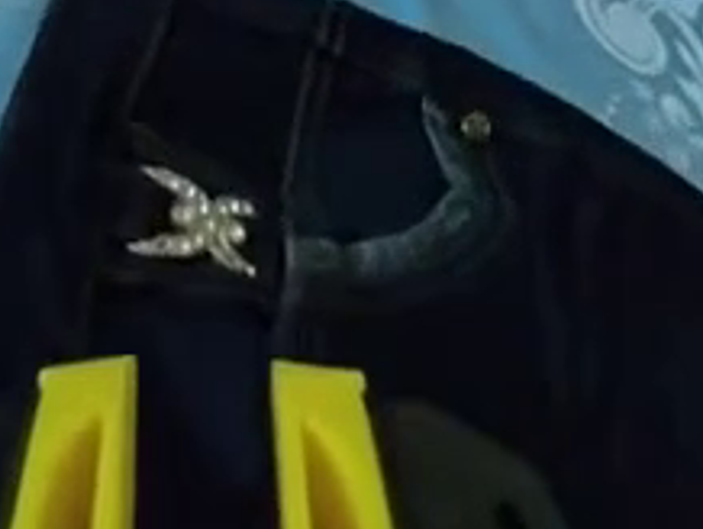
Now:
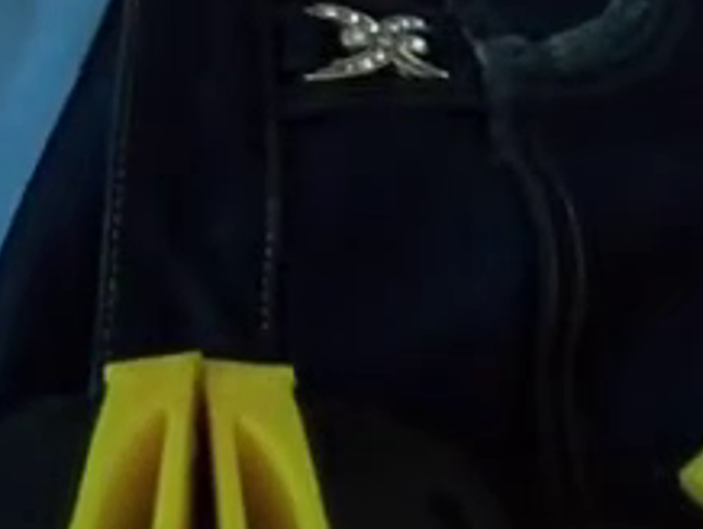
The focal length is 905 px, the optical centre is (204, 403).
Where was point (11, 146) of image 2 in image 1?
out of view
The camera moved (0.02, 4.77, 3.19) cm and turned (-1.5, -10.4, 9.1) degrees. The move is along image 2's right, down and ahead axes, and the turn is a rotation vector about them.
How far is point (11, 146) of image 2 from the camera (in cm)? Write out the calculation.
In image 1: out of view, so can't triangulate
Estimated depth ≈ 23.6 cm
